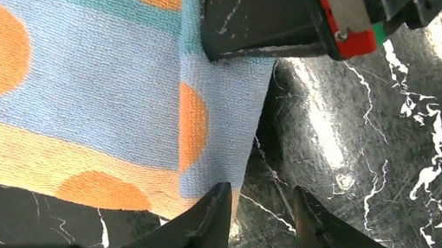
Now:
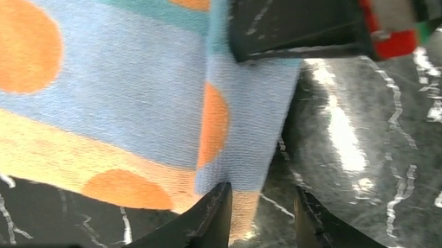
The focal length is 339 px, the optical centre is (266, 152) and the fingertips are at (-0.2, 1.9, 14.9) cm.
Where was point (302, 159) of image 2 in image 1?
[278, 156]
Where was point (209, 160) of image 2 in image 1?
[193, 159]
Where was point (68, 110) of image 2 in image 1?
[38, 112]
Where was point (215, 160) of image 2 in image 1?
[199, 159]
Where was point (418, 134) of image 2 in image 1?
[390, 129]
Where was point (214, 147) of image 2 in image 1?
[196, 146]
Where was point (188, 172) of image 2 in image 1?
[165, 172]
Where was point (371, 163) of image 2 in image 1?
[346, 159]
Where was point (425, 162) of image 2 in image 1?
[398, 157]
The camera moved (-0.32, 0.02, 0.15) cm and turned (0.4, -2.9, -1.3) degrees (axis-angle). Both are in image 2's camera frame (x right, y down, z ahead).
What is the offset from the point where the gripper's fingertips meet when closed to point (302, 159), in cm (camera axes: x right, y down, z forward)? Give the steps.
In image 1: (278, 156)
Lens distortion: small
Corrected for the turn = (278, 156) rotated by (-0.4, 2.9, 1.3) degrees = (295, 159)
Disparity in x = 295 - 302 = -7 px, too small to triangulate
Depth ≈ 17.3 cm
Right of the camera = (x - centre x) × depth / focal length = (302 - 266) × 17.3 / 339 = 1.8 cm
Down from the camera = (y - centre y) × depth / focal length = (159 - 152) × 17.3 / 339 = 0.4 cm
Offset = (right, down, depth) - fingertips = (1.8, 0.4, 17.3) - (-0.2, 1.9, 14.9) = (2.0, -1.5, 2.4) cm
Between the fingers? no
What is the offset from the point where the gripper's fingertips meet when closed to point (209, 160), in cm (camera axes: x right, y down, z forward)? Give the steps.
In image 1: (193, 159)
Lens distortion: small
Corrected for the turn = (193, 159) rotated by (-0.4, 2.9, 1.3) degrees = (211, 160)
Disparity in x = 211 - 209 = 2 px, too small to triangulate
Depth ≈ 14.8 cm
Right of the camera = (x - centre x) × depth / focal length = (209 - 266) × 14.8 / 339 = -2.5 cm
Down from the camera = (y - centre y) × depth / focal length = (160 - 152) × 14.8 / 339 = 0.3 cm
Offset = (right, down, depth) - fingertips = (-2.5, 0.3, 14.8) - (-0.2, 1.9, 14.9) = (-2.3, -1.6, -0.1) cm
Between the fingers? maybe
